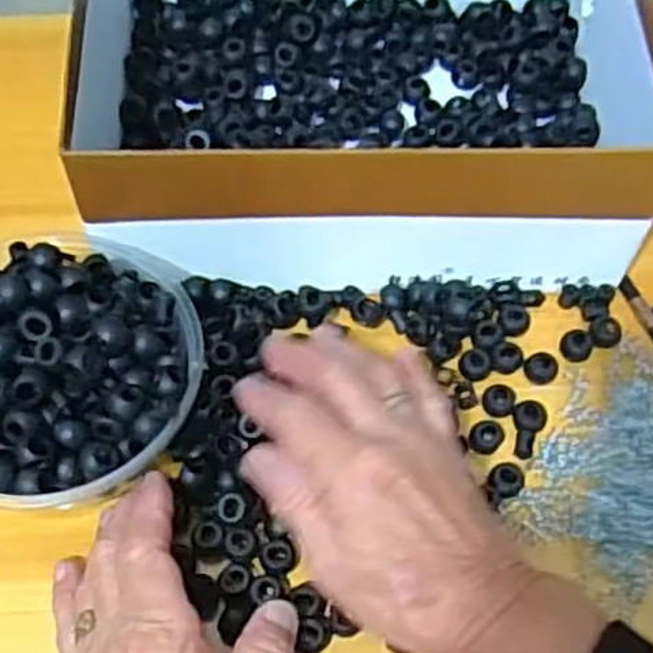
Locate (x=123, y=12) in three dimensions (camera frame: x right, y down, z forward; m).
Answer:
(-0.128, -0.193, 0.585)

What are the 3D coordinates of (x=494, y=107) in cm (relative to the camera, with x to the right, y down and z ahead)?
(10.3, -13.1, 56.3)

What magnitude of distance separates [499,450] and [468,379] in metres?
0.04

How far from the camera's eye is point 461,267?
493 millimetres

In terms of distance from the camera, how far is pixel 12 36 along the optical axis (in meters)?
0.60

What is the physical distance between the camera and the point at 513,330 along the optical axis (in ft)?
1.59

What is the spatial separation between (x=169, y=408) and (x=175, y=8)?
0.30 m

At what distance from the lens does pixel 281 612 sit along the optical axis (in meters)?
0.37

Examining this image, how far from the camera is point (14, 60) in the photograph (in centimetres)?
59.4

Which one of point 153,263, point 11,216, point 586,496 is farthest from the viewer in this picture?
point 11,216

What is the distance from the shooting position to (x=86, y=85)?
1.914ft

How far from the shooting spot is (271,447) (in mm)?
371

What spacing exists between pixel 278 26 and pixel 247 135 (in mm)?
104

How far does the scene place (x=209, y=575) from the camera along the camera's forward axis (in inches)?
16.02

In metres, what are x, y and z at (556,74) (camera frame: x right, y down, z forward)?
(0.141, -0.151, 0.563)

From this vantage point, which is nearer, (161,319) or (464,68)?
(161,319)

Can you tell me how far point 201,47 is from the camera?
57.0 cm

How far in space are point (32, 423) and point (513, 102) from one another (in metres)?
0.35

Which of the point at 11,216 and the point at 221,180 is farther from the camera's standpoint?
the point at 11,216

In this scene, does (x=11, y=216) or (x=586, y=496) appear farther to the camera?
(x=11, y=216)

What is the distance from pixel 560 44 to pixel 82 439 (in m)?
0.39

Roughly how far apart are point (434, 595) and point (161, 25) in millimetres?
410

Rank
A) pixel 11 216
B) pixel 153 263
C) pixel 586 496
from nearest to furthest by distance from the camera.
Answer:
pixel 586 496, pixel 153 263, pixel 11 216
